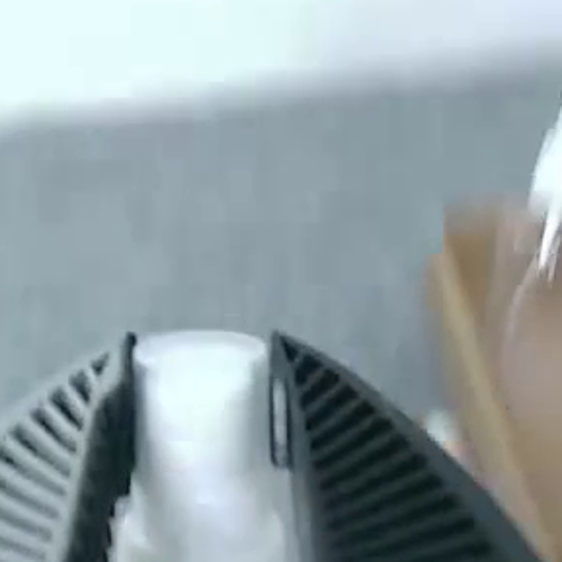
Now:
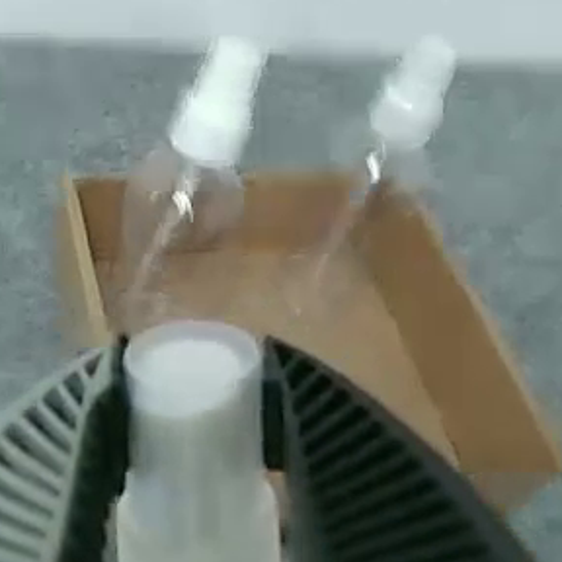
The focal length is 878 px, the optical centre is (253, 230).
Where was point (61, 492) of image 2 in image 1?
on the gripper
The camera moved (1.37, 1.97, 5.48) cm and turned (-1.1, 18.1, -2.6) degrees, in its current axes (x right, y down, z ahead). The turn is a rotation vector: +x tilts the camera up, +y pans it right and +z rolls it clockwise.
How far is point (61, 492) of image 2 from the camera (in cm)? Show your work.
Same point in image 1: it moves with the camera, so can't triangulate
Depth ≈ 9.6 cm
